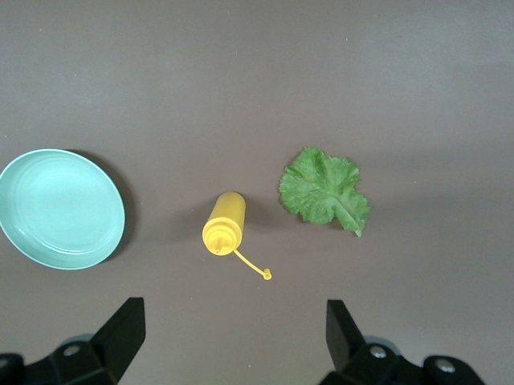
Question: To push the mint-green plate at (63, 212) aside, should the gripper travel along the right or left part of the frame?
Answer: left

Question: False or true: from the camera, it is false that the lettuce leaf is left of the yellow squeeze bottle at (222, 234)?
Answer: true

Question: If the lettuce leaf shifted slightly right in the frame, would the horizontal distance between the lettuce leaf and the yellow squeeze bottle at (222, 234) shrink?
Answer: no

